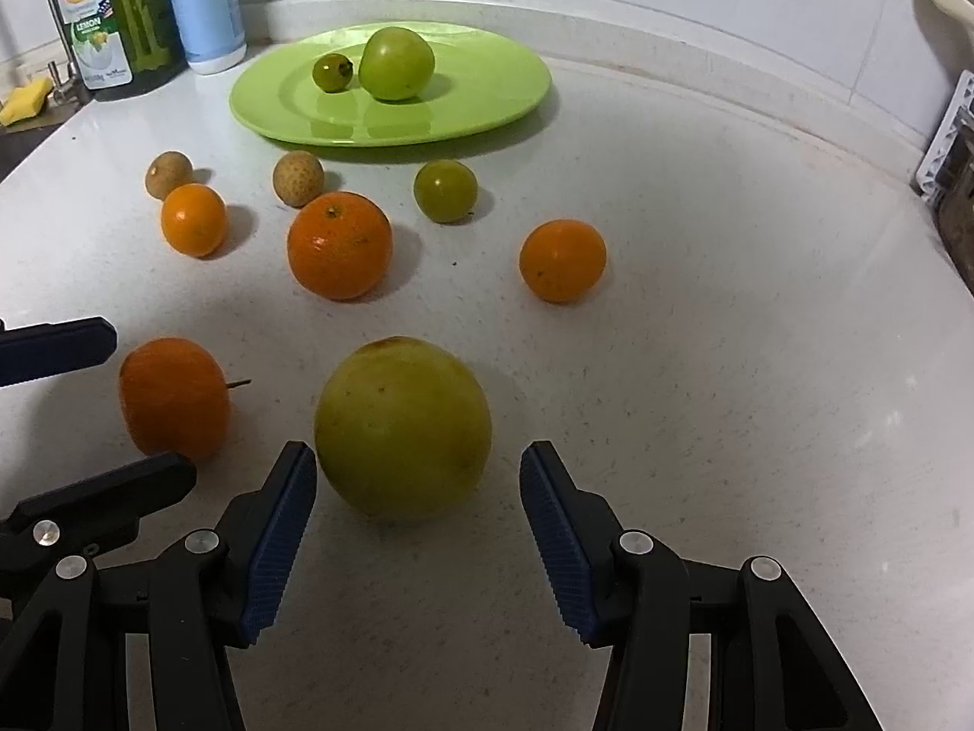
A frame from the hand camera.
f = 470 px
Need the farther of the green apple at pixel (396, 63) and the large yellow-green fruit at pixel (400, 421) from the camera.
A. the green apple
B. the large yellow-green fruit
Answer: A. the green apple
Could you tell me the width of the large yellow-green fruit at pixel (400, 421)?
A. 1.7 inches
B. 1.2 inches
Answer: A. 1.7 inches
